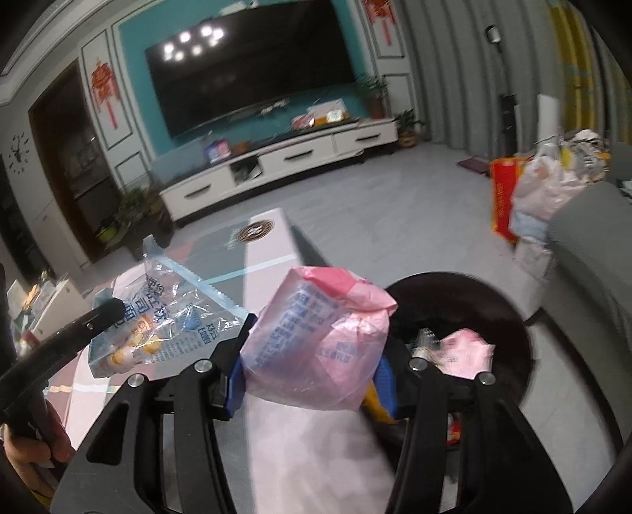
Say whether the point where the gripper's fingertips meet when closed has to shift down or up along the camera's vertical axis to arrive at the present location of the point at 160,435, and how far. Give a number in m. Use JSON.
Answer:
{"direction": "down", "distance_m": 0.023}

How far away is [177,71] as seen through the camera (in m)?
1.31

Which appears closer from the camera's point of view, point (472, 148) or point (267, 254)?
point (267, 254)

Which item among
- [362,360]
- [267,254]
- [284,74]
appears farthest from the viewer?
[284,74]

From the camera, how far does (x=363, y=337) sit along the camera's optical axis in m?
0.09

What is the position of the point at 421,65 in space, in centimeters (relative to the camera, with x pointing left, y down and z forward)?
(-107.8, -191.8, 168.2)

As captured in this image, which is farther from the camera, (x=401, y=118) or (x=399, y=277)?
(x=401, y=118)

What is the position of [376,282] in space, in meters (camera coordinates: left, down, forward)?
(-0.239, 0.095, 0.903)

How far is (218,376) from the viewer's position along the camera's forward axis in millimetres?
72

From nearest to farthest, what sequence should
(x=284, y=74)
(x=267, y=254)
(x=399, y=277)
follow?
(x=267, y=254), (x=399, y=277), (x=284, y=74)

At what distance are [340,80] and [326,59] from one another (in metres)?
0.24

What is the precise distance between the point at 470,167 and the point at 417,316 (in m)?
1.77

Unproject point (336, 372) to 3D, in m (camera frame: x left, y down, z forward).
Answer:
(-0.009, 0.044, 0.085)

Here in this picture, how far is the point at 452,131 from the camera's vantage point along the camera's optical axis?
1.84 metres

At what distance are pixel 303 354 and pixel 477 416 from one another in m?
0.07

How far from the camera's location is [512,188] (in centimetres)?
72.8

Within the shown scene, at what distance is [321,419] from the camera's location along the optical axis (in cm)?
19.7

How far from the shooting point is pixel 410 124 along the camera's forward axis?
80.69 inches

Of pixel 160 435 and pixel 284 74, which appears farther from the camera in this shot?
pixel 284 74

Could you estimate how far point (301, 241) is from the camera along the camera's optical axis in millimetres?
638

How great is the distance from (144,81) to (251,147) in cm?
123.8

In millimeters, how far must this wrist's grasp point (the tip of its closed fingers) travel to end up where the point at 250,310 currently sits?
230

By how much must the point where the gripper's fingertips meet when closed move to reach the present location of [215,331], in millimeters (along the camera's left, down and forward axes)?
(67, 14, 21)

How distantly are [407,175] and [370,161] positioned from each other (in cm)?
48.2

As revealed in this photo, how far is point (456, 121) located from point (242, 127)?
77.13 inches

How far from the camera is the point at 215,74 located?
56.28 inches

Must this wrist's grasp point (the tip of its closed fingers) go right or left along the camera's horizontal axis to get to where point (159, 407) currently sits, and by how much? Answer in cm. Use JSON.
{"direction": "left", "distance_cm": 5.3}
